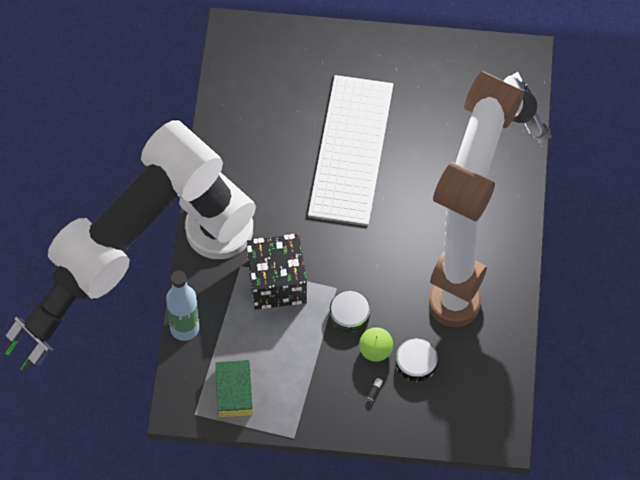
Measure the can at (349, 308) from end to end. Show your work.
Physical span ≈ 9.0 cm
Endpoints: (349, 290), (349, 332)
Apparent span = 332 − 290 = 42 px
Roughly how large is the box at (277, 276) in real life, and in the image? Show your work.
Physical span ≈ 14.4 cm
Endpoints: (272, 237), (281, 305)
Apparent span = √((281 − 272)² + (305 − 237)²) = 69 px
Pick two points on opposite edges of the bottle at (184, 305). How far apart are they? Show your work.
Physical span ≈ 5.8 cm
Endpoints: (167, 307), (196, 304)
Apparent span = √((196 − 167)² + (307 − 304)²) = 29 px
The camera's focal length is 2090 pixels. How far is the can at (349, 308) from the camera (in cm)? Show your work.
Distance = focal length × physical span ÷ apparent span = 2090 × 9.0 ÷ 42 = 447.9 cm
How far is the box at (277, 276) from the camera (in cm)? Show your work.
Distance = focal length × physical span ÷ apparent span = 2090 × 14.4 ÷ 69 = 436.2 cm
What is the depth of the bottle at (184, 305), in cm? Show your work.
Distance = focal length × physical span ÷ apparent span = 2090 × 5.8 ÷ 29 = 418.0 cm
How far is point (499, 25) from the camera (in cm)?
547.9
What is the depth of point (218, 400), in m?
4.245
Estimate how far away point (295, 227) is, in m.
4.476
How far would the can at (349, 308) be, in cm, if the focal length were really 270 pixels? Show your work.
Distance = focal length × physical span ÷ apparent span = 270 × 9.0 ÷ 42 = 57.9 cm
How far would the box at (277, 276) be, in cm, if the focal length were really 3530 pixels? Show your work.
Distance = focal length × physical span ÷ apparent span = 3530 × 14.4 ÷ 69 = 736.7 cm
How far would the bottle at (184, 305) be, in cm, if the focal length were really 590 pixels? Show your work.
Distance = focal length × physical span ÷ apparent span = 590 × 5.8 ÷ 29 = 118.0 cm
